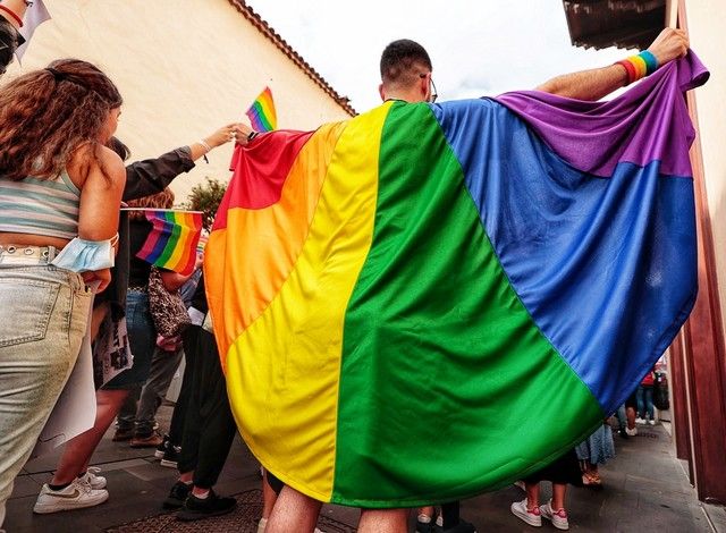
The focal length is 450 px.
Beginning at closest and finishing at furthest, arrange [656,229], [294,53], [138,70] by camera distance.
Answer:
[656,229] → [138,70] → [294,53]

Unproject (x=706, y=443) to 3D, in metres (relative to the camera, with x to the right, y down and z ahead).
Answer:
(2.32, 1.20, 3.04)

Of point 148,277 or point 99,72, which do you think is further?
point 148,277

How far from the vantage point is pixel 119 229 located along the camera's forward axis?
91.7 inches

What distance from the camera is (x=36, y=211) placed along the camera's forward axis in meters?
1.59

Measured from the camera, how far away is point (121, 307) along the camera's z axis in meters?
2.24

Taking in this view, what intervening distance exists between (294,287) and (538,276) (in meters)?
0.88

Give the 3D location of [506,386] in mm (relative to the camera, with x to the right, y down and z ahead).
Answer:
(445, 371, 1396)

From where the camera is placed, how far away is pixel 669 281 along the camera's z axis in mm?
1492

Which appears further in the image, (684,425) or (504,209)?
(684,425)

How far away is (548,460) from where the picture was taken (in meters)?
1.27

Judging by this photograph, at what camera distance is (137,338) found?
2924 millimetres

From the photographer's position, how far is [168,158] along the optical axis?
238 centimetres

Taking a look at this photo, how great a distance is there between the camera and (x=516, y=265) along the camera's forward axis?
1.55 meters

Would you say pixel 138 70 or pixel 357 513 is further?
pixel 138 70

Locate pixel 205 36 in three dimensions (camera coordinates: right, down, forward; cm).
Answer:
(-266, -390, 764)

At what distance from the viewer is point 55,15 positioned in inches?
214

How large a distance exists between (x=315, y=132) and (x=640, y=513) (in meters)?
3.49

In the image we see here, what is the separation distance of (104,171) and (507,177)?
1491 mm

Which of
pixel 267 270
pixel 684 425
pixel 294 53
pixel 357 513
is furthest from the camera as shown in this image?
pixel 294 53

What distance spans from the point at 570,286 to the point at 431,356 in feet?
1.86

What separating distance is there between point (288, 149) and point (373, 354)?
124 cm

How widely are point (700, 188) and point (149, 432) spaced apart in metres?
4.74
